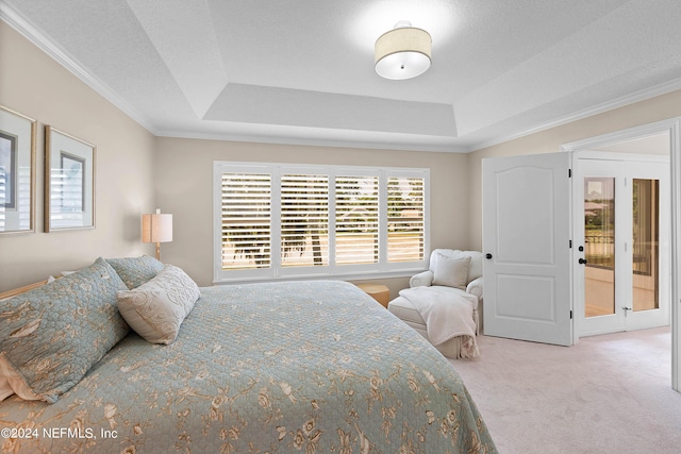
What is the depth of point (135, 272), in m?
1.92
